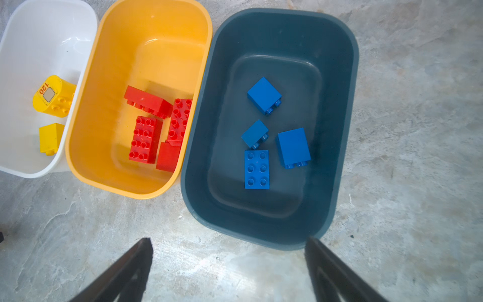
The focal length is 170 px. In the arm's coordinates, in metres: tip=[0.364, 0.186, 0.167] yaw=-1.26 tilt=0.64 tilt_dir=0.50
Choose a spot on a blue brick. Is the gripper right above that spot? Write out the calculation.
Blue brick: at (292, 145)
Going straight down, the gripper lands at: (243, 206)
Offset right in the picture ≈ 0.065 m
Offset up in the picture ≈ 0.074 m
Picture right, in the arm's axes = (cos(yaw), sin(yaw)) = (cos(-1.26), sin(-1.26)) = (0.306, -0.952)
Picture up, in the arm's axes = (-sin(yaw), cos(yaw)) = (0.952, 0.306)
Move = offset right * picture right + offset up * picture up = 0.065 * (0.306, -0.952) + 0.074 * (0.952, 0.306) = (0.090, -0.039) m
Goal = tip + move = (0.364, 0.186) + (0.090, -0.039) = (0.454, 0.147) m
Length of the move = sqrt(0.090^2 + (-0.039)^2) = 0.098 m
Lined up (within 0.02 m)? 0.098 >= 0.02, so no
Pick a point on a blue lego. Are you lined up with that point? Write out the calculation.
Blue lego: at (264, 95)
Going straight down, the gripper lands at: (243, 206)
Offset right in the picture ≈ 0.033 m
Offset up in the picture ≈ 0.145 m
Picture right, in the arm's axes = (cos(yaw), sin(yaw)) = (cos(-1.26), sin(-1.26)) = (0.306, -0.952)
Picture up, in the arm's axes = (-sin(yaw), cos(yaw)) = (0.952, 0.306)
Move = offset right * picture right + offset up * picture up = 0.033 * (0.306, -0.952) + 0.145 * (0.952, 0.306) = (0.148, 0.013) m
Goal = tip + move = (0.364, 0.186) + (0.148, 0.013) = (0.512, 0.199) m
Length of the move = sqrt(0.148^2 + 0.013^2) = 0.149 m
Lined up (within 0.02 m)? 0.149 >= 0.02, so no
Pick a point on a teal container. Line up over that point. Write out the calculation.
Teal container: at (295, 47)
Going straight down, the gripper lands at: (243, 206)
Offset right in the picture ≈ 0.078 m
Offset up in the picture ≈ 0.203 m
Picture right, in the arm's axes = (cos(yaw), sin(yaw)) = (cos(-1.26), sin(-1.26)) = (0.306, -0.952)
Picture up, in the arm's axes = (-sin(yaw), cos(yaw)) = (0.952, 0.306)
Move = offset right * picture right + offset up * picture up = 0.078 * (0.306, -0.952) + 0.203 * (0.952, 0.306) = (0.217, -0.012) m
Goal = tip + move = (0.364, 0.186) + (0.217, -0.012) = (0.581, 0.174) m
Length of the move = sqrt(0.217^2 + (-0.012)^2) = 0.217 m
Lined up to begin with (within 0.02 m)? 0.217 >= 0.02, so no
